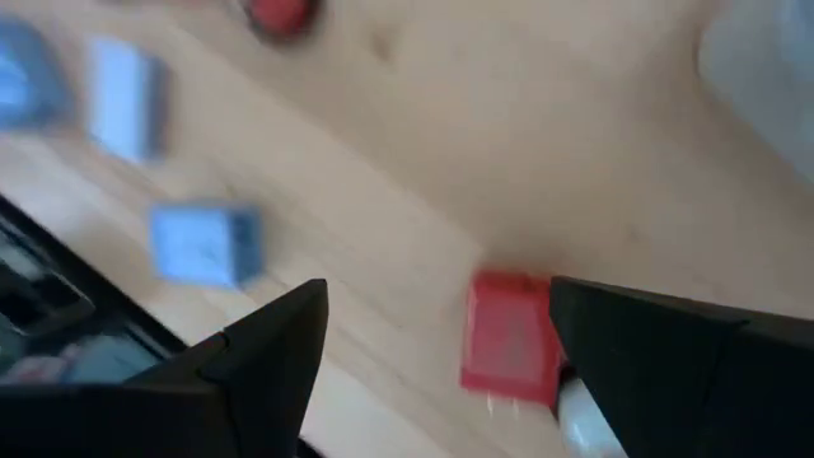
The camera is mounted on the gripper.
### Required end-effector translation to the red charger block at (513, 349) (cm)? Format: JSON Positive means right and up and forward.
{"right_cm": 3.9, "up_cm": -6.4, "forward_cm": 6.3}

